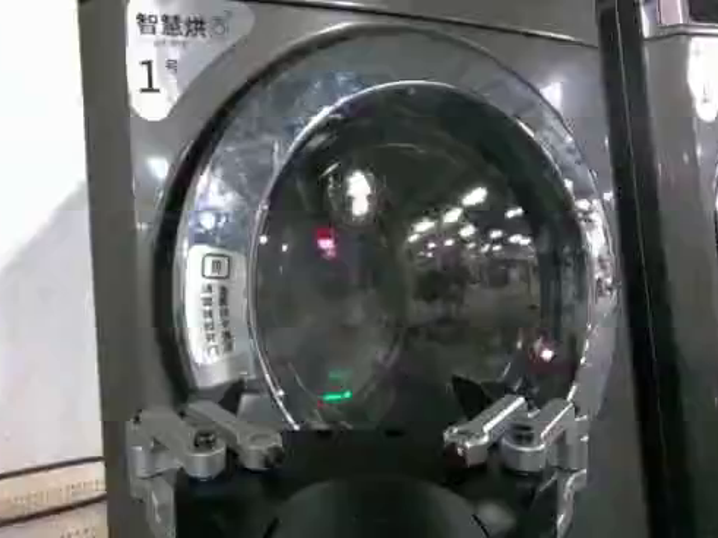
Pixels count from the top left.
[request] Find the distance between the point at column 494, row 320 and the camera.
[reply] It's roughly 62 cm from the lens.
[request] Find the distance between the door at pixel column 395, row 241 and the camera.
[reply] It's roughly 59 cm from the lens.
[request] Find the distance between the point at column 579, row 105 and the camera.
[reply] It's roughly 68 cm from the lens.
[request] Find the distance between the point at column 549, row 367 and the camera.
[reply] It's roughly 61 cm from the lens.
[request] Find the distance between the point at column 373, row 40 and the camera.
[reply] It's roughly 52 cm from the lens.
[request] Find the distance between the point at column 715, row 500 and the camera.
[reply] It's roughly 73 cm from the lens.
